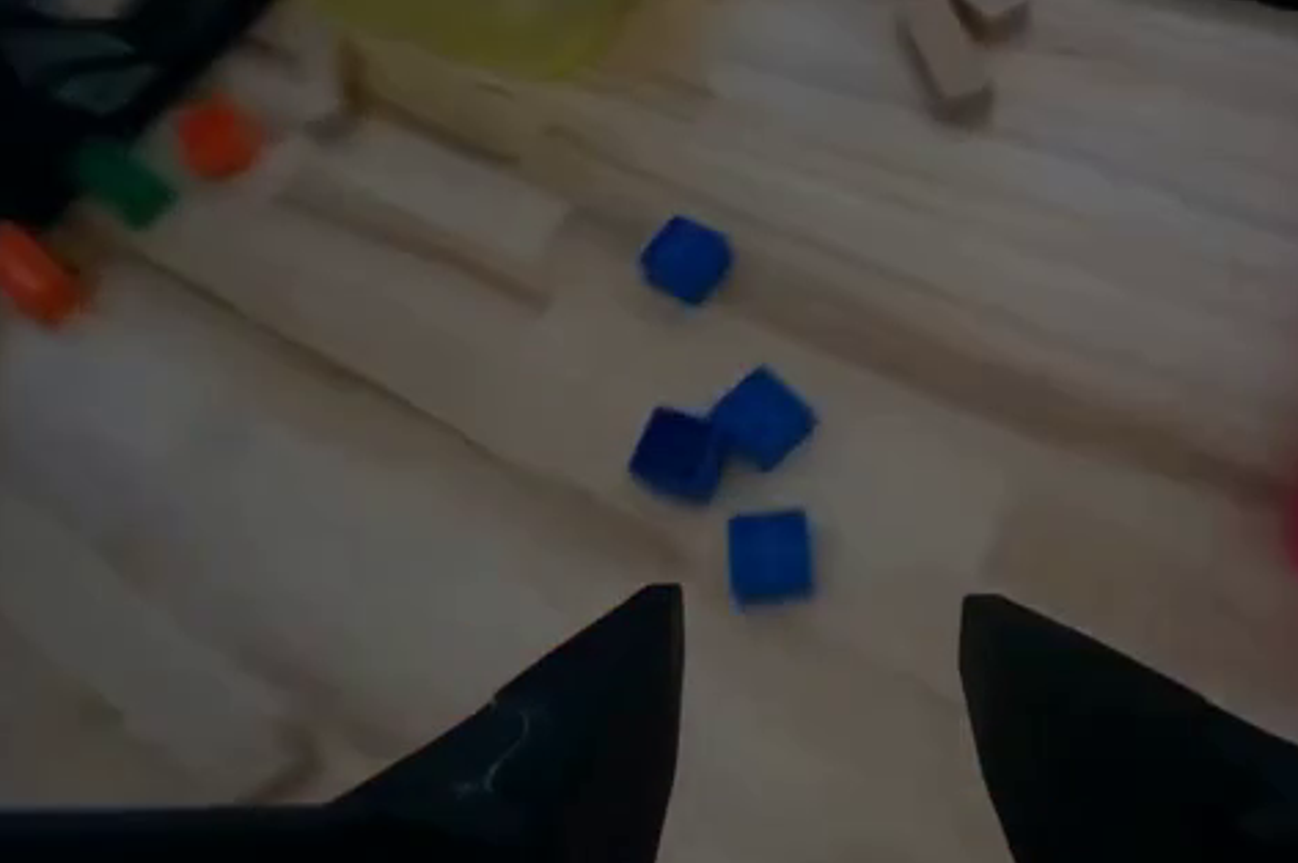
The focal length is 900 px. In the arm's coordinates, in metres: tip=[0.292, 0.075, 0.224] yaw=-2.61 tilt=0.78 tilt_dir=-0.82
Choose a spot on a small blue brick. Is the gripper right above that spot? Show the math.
Small blue brick: pixel (688, 256)
Going straight down, the gripper lands at: (911, 763)
Error right in the picture ≈ -0.088 m
Error up in the picture ≈ 0.225 m
Picture right, in the arm's axes = (cos(yaw), sin(yaw)) = (cos(-2.61), sin(-2.61)) = (-0.862, -0.507)
Picture up, in the arm's axes = (-sin(yaw), cos(yaw)) = (0.507, -0.862)
Move = error right × picture right + error up × picture up = -0.088 × (-0.862, -0.507) + 0.225 × (0.507, -0.862) = (0.190, -0.149) m
Goal = tip + move = (0.292, 0.075) + (0.190, -0.149) = (0.482, -0.074) m
Length of the move = √(0.190² + (-0.149)²) = 0.241 m
Lined up (within 0.02 m)? 0.241 ≥ 0.02, so no
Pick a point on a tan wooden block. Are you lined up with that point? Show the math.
Tan wooden block: pixel (950, 64)
Going straight down, the gripper lands at: (911, 763)
Error right in the picture ≈ 0.041 m
Error up in the picture ≈ 0.345 m
Picture right, in the arm's axes = (cos(yaw), sin(yaw)) = (cos(-2.61), sin(-2.61)) = (-0.862, -0.507)
Picture up, in the arm's axes = (-sin(yaw), cos(yaw)) = (0.507, -0.862)
Move = error right × picture right + error up × picture up = 0.041 × (-0.862, -0.507) + 0.345 × (0.507, -0.862) = (0.140, -0.318) m
Goal = tip + move = (0.292, 0.075) + (0.140, -0.318) = (0.432, -0.243) m
Length of the move = √(0.140² + (-0.318)²) = 0.347 m
Lined up (within 0.02 m)? 0.347 ≥ 0.02, so no
